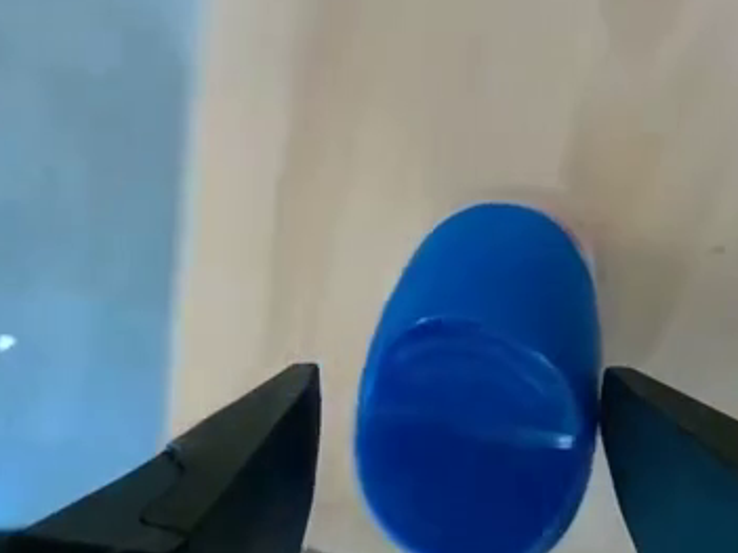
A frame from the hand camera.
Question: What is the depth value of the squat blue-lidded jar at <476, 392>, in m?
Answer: 0.090 metres from the camera.

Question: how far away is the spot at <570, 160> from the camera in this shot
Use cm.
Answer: Close to 18.2 centimetres.

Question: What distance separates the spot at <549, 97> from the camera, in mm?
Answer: Close to 182 millimetres.

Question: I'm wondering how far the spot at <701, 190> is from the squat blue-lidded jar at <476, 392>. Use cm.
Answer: I get 11.5 centimetres.

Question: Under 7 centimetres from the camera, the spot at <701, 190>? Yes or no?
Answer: No.

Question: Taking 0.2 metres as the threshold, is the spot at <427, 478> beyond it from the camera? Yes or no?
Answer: No.

